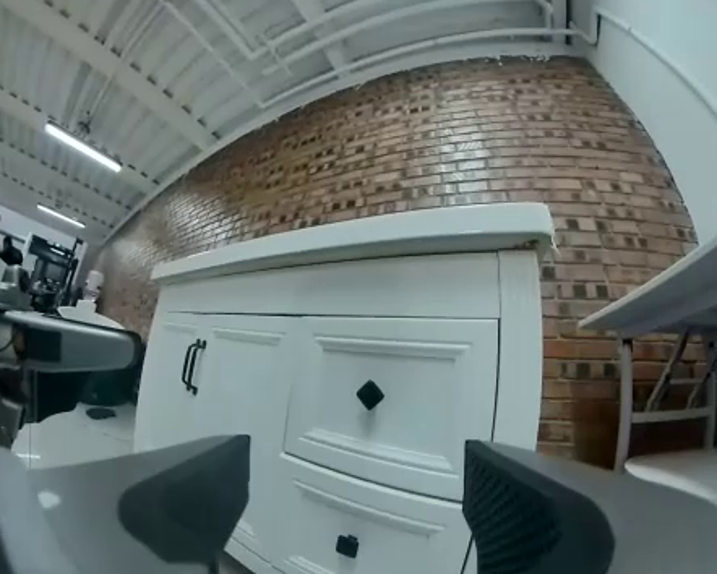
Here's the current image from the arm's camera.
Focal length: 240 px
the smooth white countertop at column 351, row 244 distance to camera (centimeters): 35.5
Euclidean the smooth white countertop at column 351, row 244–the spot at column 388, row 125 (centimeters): 117.2
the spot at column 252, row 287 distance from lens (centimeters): 46.4
